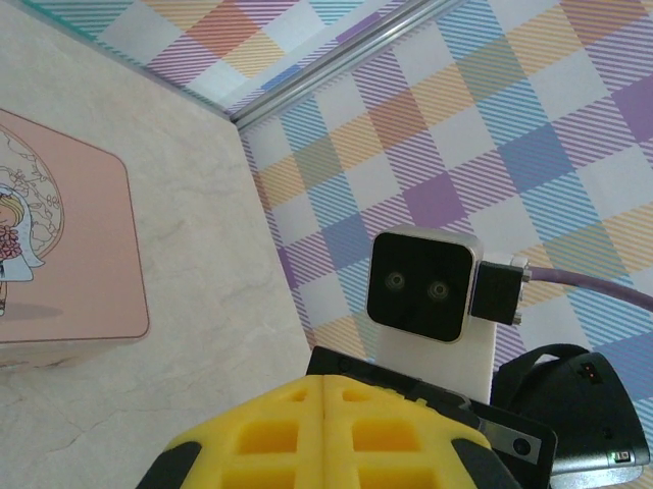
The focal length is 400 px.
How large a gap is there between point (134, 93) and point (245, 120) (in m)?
0.310

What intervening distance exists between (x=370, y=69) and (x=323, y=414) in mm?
812

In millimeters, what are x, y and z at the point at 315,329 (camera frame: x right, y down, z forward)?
(-10, 167, 801)

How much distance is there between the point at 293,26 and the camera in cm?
69.0

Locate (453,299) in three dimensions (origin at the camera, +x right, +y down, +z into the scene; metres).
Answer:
(0.053, 0.021, 0.158)

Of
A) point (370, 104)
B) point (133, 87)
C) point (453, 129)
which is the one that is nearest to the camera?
point (133, 87)

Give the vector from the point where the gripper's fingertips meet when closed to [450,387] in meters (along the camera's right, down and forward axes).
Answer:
(0.054, 0.024, 0.074)

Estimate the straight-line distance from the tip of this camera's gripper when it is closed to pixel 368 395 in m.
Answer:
0.018

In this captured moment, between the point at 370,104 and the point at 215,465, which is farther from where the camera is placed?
the point at 370,104

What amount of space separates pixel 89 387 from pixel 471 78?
2.390 ft

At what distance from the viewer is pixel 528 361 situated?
227 millimetres

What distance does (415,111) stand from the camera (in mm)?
745

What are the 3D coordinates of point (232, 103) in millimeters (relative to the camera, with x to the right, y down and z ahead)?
(-184, -296, 828)

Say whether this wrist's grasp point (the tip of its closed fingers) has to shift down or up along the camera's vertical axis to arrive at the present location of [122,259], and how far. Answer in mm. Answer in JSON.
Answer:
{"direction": "up", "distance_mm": 24}

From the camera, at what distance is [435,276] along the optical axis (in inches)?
6.32

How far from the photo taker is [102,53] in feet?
1.864

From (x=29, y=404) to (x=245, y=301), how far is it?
0.329 meters

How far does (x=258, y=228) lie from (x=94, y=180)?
1.355ft

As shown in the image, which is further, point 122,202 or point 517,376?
point 122,202

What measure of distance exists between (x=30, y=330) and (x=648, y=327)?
754mm

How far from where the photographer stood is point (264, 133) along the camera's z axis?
87.3 cm

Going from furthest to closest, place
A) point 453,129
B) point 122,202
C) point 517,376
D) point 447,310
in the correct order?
point 453,129
point 122,202
point 517,376
point 447,310

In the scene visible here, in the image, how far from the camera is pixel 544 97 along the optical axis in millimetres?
661

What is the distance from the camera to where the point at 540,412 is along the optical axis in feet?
0.659

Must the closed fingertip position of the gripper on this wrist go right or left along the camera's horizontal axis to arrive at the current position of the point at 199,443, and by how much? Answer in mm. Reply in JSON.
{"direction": "left", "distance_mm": 20}

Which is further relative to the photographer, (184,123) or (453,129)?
(453,129)

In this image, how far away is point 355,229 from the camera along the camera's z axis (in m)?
0.781
